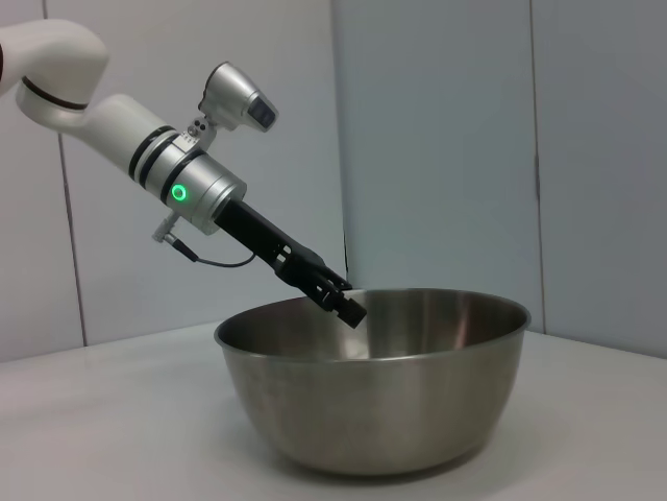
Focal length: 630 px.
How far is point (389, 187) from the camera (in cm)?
90.8
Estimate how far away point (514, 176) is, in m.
0.717
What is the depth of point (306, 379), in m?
0.355
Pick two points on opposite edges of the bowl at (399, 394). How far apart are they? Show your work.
Actual size ~ 17.7 cm
Edges: (235, 387), (514, 378)
Size in pixels = sqrt((514 - 235)**2 + (387 - 378)**2) = 279 px
